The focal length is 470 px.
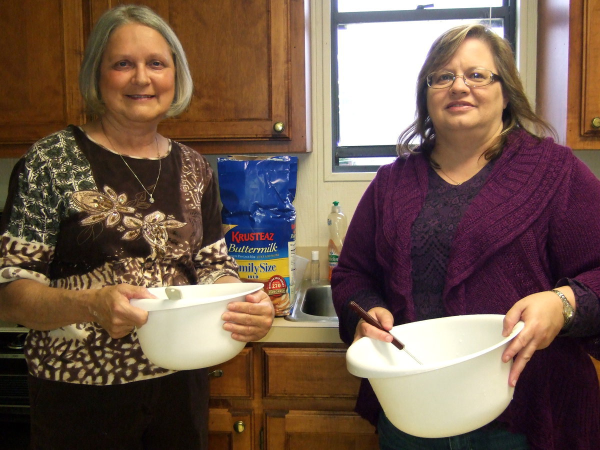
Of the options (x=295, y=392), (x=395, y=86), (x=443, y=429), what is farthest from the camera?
(x=395, y=86)

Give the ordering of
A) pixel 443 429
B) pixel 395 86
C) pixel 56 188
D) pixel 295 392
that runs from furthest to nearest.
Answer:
pixel 395 86
pixel 295 392
pixel 56 188
pixel 443 429

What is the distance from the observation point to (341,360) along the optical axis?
48.8 inches

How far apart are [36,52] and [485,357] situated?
1.50 meters

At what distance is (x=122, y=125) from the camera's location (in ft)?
3.22

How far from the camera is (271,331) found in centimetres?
126

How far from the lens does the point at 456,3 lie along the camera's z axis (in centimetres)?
182

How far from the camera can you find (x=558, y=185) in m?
0.89

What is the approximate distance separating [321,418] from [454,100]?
34.3 inches

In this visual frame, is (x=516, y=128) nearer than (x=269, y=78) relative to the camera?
Yes

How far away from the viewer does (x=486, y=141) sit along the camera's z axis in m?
1.00

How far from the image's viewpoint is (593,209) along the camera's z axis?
34.3 inches

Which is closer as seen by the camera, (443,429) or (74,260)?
(443,429)

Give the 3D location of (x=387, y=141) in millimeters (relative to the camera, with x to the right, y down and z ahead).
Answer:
(357, -339, 1906)

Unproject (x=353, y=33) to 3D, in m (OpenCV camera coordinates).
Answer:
(0.21, -0.76, 1.86)

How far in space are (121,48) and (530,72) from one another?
1.43 meters

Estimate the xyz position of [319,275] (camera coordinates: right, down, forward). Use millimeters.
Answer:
(75, 193, 1784)

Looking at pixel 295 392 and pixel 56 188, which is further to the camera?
pixel 295 392

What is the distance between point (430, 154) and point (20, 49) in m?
1.27

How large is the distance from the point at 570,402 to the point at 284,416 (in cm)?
71

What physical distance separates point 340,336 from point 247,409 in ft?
1.23

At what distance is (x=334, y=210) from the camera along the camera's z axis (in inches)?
69.0

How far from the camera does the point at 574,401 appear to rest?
868 mm
